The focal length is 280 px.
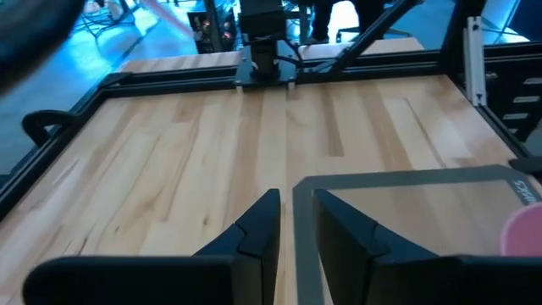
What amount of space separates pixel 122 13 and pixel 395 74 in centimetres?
456.2

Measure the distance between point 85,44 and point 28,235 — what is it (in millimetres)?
3988

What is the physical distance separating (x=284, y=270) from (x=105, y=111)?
515mm

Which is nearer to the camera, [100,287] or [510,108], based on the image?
[100,287]

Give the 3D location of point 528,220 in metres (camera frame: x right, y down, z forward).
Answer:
(0.231, 0.059, 0.246)

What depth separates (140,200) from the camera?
0.393 metres

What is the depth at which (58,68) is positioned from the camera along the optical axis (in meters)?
2.987

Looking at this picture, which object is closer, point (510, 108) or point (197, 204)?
point (197, 204)

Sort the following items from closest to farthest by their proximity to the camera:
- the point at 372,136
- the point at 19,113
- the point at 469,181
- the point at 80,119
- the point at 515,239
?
the point at 515,239
the point at 469,181
the point at 372,136
the point at 80,119
the point at 19,113

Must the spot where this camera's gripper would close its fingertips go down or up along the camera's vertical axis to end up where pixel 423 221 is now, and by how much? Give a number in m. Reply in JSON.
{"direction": "down", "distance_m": 0.060}

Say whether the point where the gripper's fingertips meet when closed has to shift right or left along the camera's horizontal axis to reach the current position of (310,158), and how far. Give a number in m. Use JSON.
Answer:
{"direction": "right", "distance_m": 0.047}

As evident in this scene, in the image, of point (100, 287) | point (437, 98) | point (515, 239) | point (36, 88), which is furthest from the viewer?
point (36, 88)

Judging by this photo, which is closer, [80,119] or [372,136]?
[372,136]

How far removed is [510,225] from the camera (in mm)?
237

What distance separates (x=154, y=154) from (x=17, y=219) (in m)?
0.205

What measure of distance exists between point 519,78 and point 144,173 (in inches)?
28.37

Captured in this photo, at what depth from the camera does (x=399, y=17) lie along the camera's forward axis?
474mm

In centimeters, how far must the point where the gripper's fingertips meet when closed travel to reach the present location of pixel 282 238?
23.3

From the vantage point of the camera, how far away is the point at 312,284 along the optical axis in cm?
28.7

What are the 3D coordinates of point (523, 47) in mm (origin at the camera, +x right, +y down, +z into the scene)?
(501, -214, 542)

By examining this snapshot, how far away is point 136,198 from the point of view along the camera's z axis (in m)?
0.397

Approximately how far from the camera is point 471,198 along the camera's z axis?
339mm

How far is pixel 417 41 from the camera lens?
25.33 inches

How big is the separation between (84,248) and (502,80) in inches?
30.37

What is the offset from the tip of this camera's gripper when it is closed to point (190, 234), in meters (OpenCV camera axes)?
(-0.113, 0.081, 0.235)

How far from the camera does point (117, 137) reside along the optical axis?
1.668ft

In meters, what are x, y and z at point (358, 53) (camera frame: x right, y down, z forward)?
(0.165, -0.195, 0.527)
